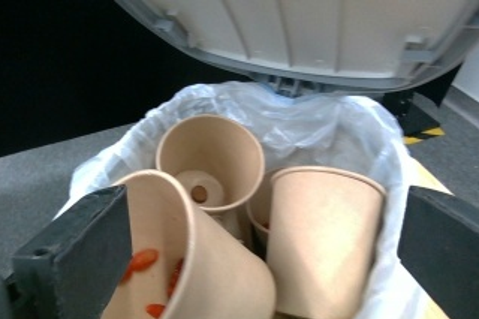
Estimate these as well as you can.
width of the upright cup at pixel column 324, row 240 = 5.8cm
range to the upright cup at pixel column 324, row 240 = 17.5cm
